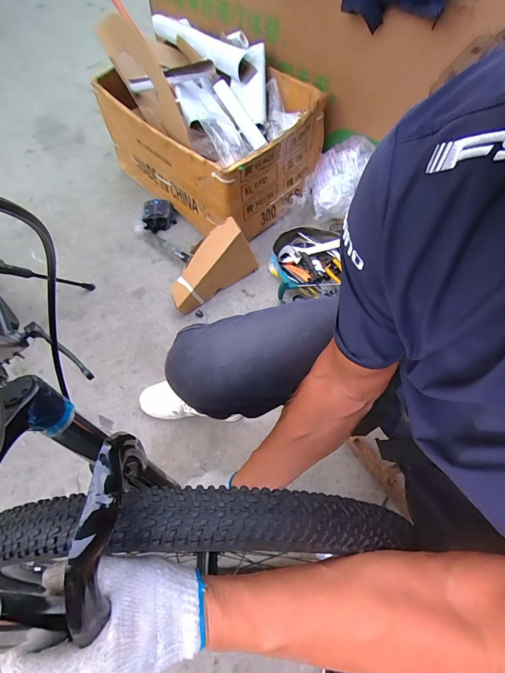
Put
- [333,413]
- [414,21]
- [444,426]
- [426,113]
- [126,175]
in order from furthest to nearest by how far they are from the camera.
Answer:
[126,175] > [414,21] > [333,413] > [444,426] > [426,113]

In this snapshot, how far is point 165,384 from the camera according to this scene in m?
0.860

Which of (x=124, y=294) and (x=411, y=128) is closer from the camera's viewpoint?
(x=411, y=128)

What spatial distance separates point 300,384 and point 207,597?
0.247m

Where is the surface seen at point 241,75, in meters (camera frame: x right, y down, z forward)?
(-0.032, -0.738, 0.929)

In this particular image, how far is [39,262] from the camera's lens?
3.490ft

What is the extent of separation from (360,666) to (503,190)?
348 millimetres

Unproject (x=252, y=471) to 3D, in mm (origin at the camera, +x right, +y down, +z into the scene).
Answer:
(0, 196, 479)

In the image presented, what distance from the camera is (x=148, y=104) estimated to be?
101.2cm

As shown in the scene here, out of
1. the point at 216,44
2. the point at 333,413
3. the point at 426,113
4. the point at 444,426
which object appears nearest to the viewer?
the point at 426,113

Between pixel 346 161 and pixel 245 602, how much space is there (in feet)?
3.469

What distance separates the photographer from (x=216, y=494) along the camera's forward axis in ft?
0.913

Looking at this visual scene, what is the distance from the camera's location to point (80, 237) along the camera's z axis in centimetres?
113.5

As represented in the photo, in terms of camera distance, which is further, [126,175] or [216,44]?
[126,175]

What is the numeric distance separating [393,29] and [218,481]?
1007mm

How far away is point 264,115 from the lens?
3.370 ft

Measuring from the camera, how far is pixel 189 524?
260 millimetres

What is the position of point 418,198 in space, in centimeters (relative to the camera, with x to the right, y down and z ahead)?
(9.8, -8.2, 19.5)

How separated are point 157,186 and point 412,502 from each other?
1129 mm

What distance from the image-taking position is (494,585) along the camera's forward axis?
24.7cm

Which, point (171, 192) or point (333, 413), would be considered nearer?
point (333, 413)

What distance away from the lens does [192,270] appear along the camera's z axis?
0.931 metres

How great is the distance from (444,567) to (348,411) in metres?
0.183
